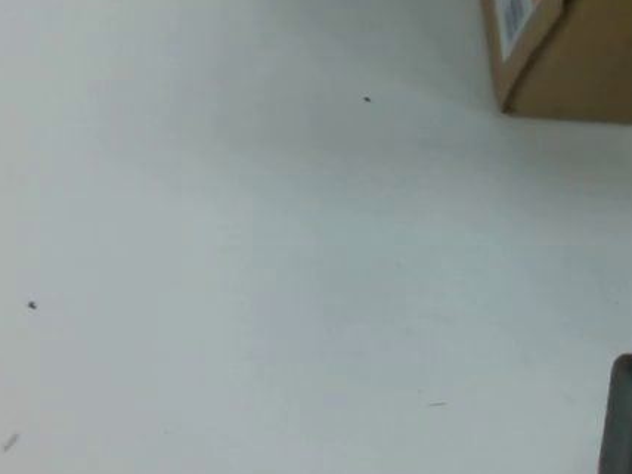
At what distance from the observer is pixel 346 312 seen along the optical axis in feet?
1.166

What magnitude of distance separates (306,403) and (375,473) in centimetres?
3.6

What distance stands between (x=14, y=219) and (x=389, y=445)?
0.552 feet

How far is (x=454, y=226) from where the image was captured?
0.382 meters

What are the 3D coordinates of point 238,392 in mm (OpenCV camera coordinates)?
(-29, 58, 334)

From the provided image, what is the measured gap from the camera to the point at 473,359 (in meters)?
0.354

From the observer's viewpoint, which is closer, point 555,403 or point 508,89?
point 555,403

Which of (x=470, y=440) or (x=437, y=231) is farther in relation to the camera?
(x=437, y=231)

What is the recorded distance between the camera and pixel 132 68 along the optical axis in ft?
1.293

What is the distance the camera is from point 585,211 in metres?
0.395

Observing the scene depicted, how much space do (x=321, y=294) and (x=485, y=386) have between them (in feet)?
0.242

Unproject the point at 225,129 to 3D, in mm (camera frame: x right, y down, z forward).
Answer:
(-39, -46, 387)

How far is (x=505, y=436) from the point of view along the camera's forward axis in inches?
13.45

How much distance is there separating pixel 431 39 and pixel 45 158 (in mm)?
187

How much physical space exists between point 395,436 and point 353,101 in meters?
0.153

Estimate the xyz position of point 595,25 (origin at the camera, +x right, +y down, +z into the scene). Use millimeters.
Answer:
(110, -83, 351)

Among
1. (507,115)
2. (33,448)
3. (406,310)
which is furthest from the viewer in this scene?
(507,115)

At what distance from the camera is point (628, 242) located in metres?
0.391

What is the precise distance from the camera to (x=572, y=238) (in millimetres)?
388

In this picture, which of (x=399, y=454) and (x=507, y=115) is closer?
(x=399, y=454)

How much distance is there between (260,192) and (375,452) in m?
0.117

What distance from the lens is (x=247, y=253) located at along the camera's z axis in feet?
1.185

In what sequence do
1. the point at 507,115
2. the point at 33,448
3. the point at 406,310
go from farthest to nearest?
1. the point at 507,115
2. the point at 406,310
3. the point at 33,448
